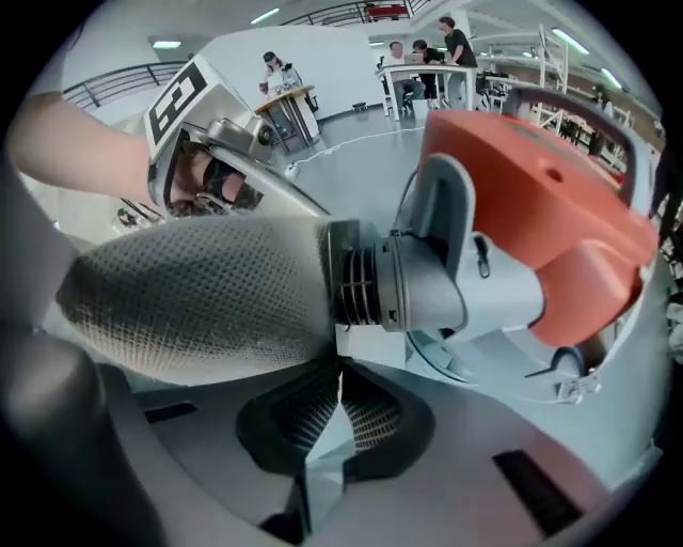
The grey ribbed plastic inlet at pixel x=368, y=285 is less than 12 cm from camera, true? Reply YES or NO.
YES
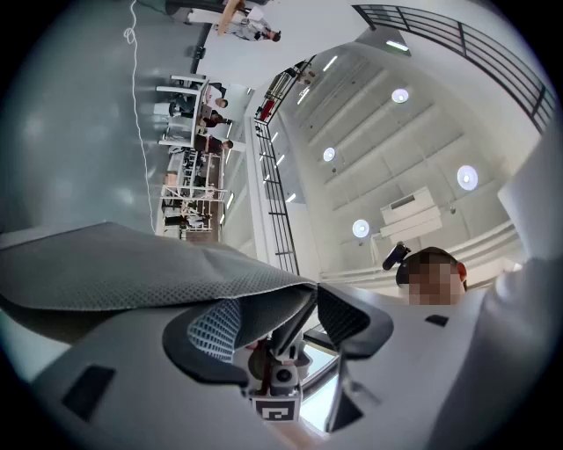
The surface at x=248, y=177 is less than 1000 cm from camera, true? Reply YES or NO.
YES
